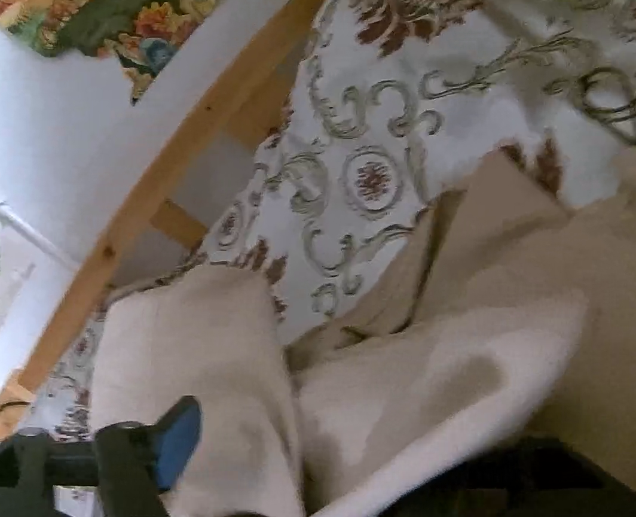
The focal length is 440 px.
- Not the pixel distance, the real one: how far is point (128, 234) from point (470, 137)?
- 57.4 centimeters
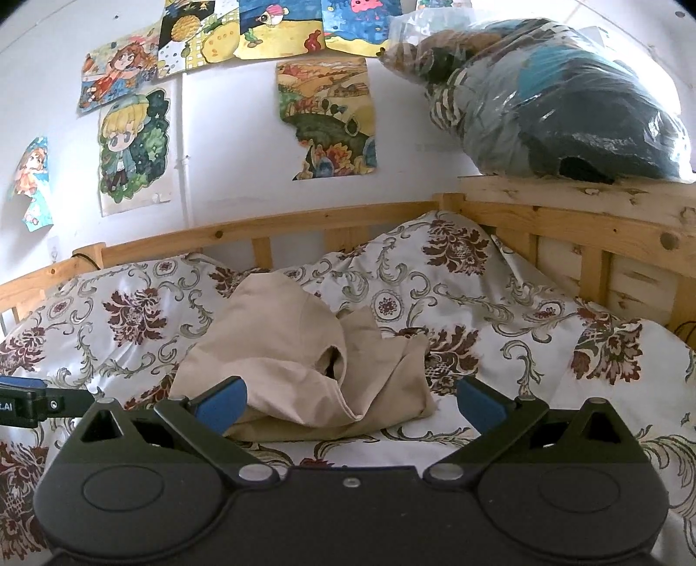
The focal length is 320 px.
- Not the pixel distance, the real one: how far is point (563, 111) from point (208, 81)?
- 89.0 centimeters
